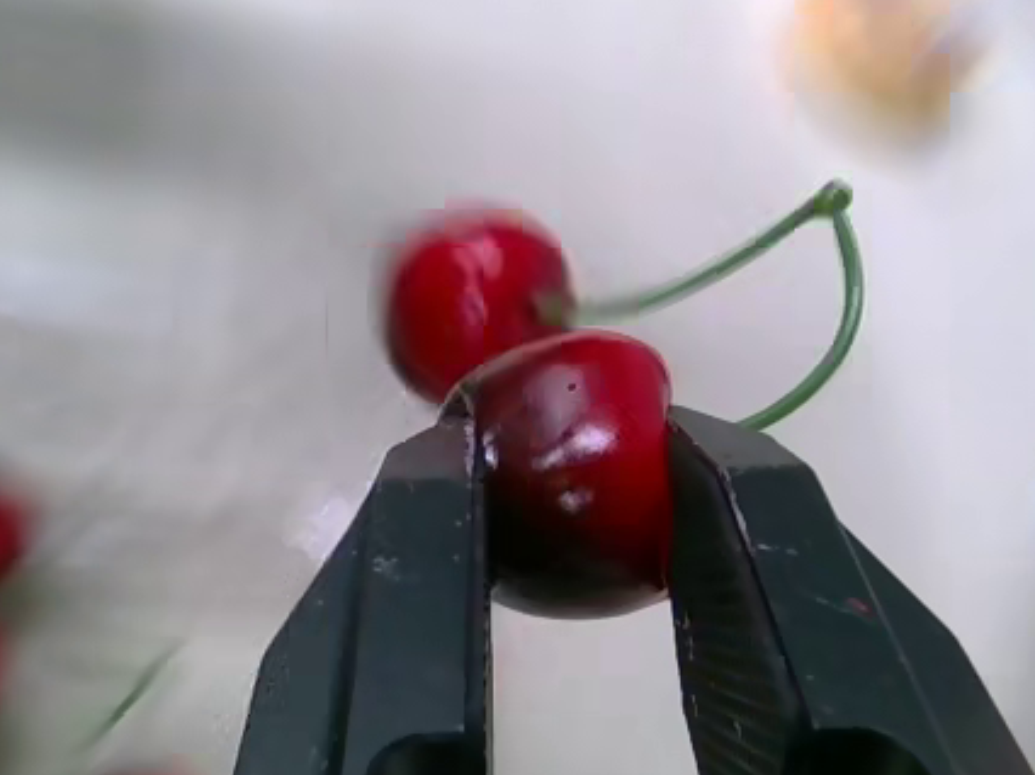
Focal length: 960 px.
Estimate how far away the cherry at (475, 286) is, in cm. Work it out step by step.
Physical span ≈ 2.4 cm
Opposite edges: (386, 339), (553, 240)
Apparent span = √((553 − 386)² + (339 − 240)²) = 194 px
Depth = focal length × physical span ÷ apparent span = 960 × 2.4 ÷ 194 = 11.9 cm
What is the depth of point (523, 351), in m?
0.10
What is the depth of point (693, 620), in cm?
8.3
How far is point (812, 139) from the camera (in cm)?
38.3
